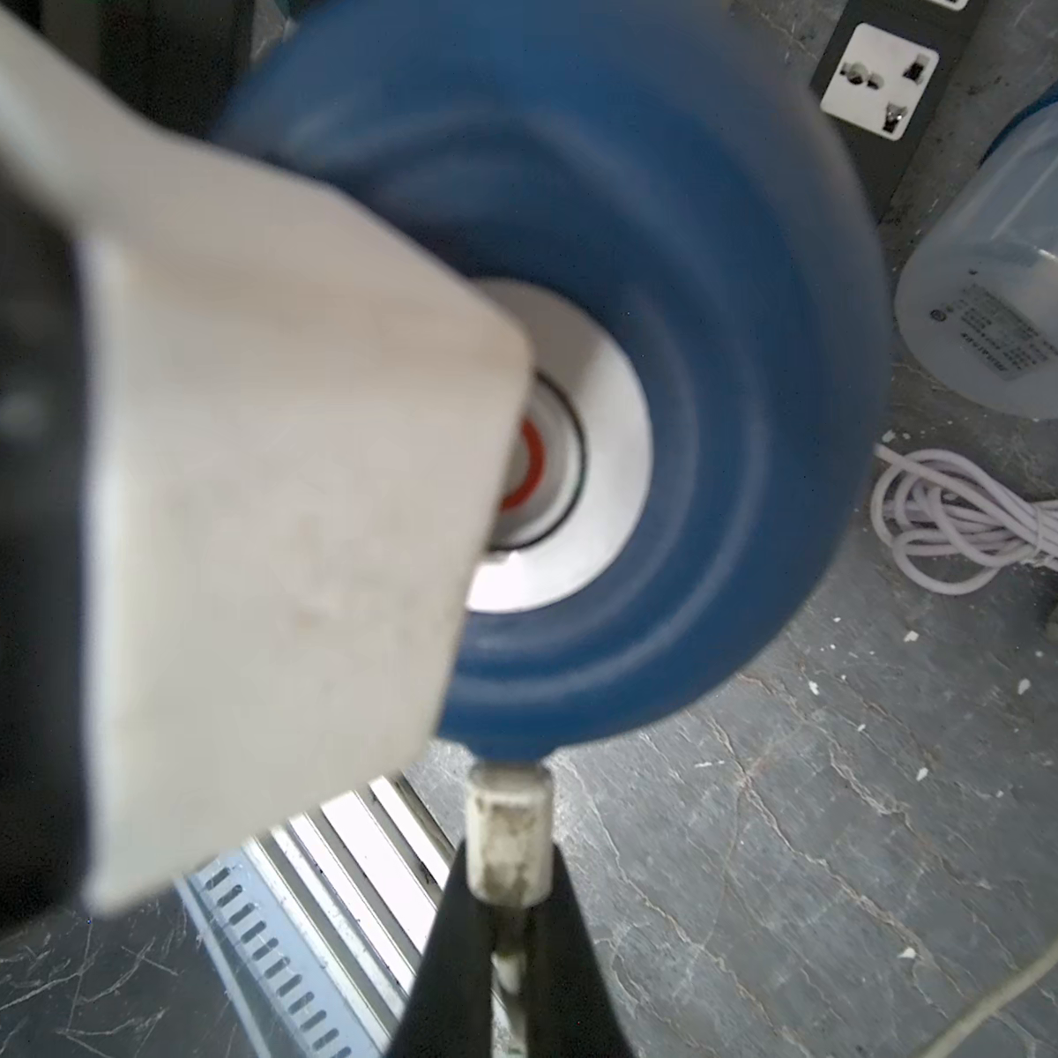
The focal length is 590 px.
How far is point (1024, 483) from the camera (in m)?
0.261
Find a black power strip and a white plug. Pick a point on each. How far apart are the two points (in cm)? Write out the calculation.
Black power strip: at (888, 90), depth: about 23.6 cm
White plug: at (509, 817), depth: about 7.2 cm
Offset across the image: about 24.6 cm
Depth offset = 23.6 - 7.2 = 16.4 cm
Distance = sqrt(offset across the image^2 + depth offset^2) = sqrt(24.6^2 + 16.4^2) = 29.6 cm
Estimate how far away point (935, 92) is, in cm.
23.4
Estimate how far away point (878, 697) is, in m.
0.274
